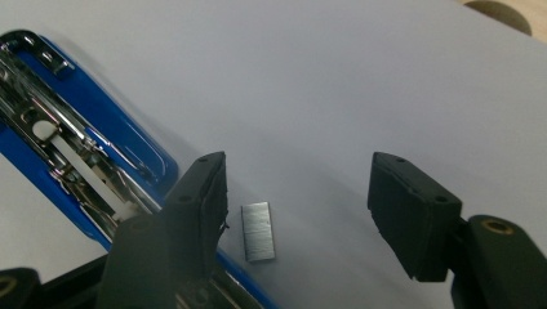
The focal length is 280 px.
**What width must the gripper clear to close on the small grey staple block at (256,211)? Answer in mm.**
12 mm

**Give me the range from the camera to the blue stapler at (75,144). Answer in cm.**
11.2 cm

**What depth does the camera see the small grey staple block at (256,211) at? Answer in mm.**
128 mm

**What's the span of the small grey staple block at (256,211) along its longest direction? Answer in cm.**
2.5 cm

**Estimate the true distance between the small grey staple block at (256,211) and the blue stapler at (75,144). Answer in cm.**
8.0 cm

